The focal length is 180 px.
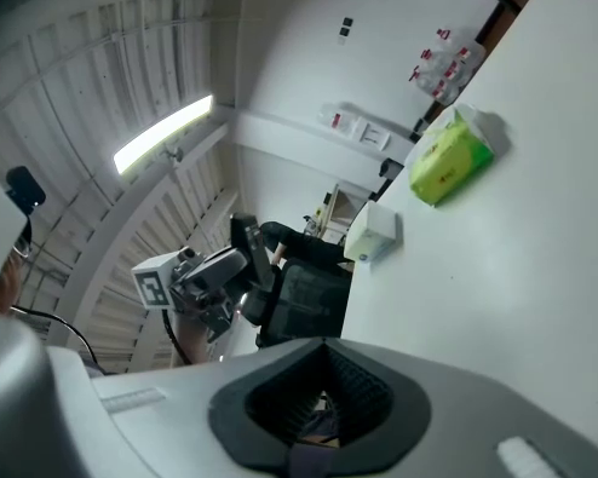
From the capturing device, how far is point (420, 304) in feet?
0.744

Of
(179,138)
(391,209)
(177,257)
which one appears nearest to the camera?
(177,257)

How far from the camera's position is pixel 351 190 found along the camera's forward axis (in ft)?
9.750

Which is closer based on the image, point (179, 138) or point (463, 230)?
point (463, 230)

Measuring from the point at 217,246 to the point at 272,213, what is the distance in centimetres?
147.9

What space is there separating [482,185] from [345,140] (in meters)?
2.551

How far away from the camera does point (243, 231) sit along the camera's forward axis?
0.228 m

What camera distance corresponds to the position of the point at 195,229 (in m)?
3.170

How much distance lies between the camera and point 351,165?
2461mm

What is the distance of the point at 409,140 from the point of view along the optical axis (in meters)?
1.807

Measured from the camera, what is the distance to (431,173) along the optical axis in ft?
0.761

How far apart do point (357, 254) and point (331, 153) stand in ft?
7.789

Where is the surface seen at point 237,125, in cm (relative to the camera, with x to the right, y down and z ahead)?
(-97.0, -173.3, 257.1)

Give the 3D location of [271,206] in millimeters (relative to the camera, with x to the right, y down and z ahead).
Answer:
(-576, -685, 3856)

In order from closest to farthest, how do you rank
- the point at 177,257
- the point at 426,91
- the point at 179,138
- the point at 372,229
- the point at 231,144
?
the point at 177,257
the point at 372,229
the point at 426,91
the point at 179,138
the point at 231,144

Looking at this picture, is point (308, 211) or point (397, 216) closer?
point (397, 216)

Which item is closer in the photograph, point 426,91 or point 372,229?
point 372,229

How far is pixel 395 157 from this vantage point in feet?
6.519

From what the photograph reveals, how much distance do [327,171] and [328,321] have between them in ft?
7.573

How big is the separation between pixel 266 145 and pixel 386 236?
2.811 m

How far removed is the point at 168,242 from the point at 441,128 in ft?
10.934

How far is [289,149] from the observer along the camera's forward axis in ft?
8.584

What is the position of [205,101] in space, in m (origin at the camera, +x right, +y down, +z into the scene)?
(-1.004, -1.415, 1.592)
